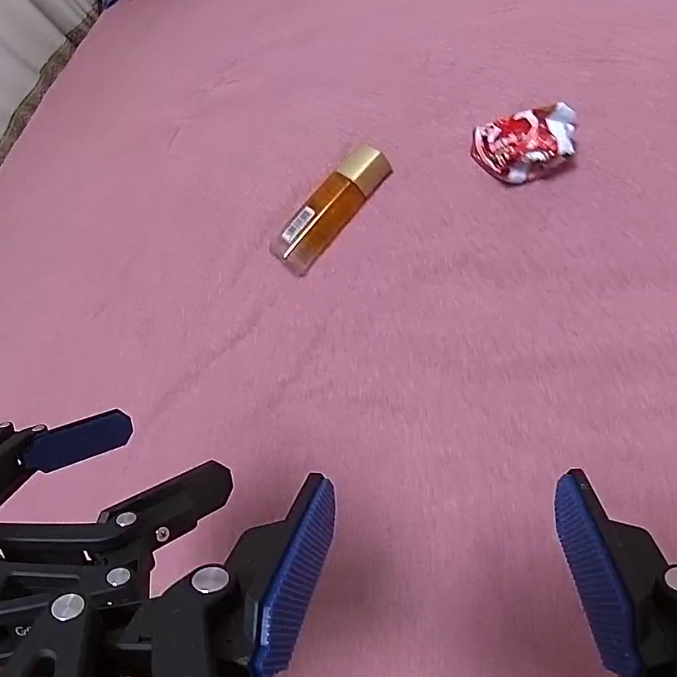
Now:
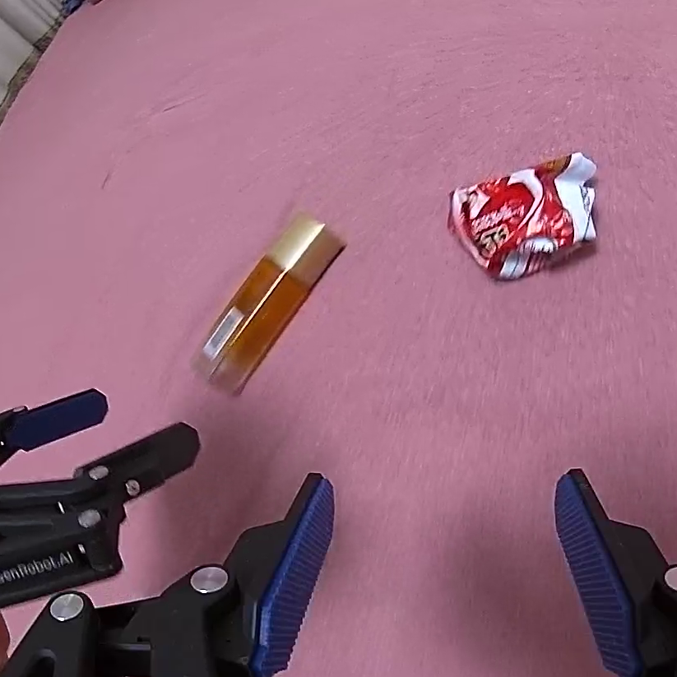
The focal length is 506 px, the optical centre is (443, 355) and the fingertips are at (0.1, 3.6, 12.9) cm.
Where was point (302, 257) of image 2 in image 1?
[363, 173]
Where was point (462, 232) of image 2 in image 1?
[481, 153]
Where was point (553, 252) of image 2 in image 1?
[544, 162]
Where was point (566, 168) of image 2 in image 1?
[553, 111]
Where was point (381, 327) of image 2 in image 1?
[420, 217]
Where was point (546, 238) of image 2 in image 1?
[540, 151]
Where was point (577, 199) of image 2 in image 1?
[561, 130]
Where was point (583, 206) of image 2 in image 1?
[565, 135]
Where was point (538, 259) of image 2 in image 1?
[535, 169]
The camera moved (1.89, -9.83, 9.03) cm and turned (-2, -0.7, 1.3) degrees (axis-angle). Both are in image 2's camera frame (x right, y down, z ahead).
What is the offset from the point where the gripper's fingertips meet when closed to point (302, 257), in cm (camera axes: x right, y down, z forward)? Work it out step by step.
Match in image 1: (363, 173)
Lens distortion: too large to triangulate
Estimated depth: about 28.2 cm
Right of the camera: about -8.2 cm
Down from the camera: about -5.7 cm
From the fingertips = (right, down, depth) - fingertips = (-8.2, -5.7, 28.2) - (0.1, 3.6, 12.9) = (-8.3, -9.3, 15.3) cm
Between the fingers? no
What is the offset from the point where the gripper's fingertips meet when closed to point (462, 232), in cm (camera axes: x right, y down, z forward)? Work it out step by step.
Match in image 1: (481, 153)
Lens distortion: too large to triangulate
Estimated depth: about 25.5 cm
Right of the camera = (x - centre x) * depth / focal length = (462 - 443) * 25.5 / 506 = 1.0 cm
Down from the camera = (y - centre y) * depth / focal length = (232 - 355) * 25.5 / 506 = -6.2 cm
From the fingertips = (right, down, depth) - fingertips = (1.0, -6.2, 25.5) - (0.1, 3.6, 12.9) = (0.9, -9.8, 12.6) cm
Between the fingers? no
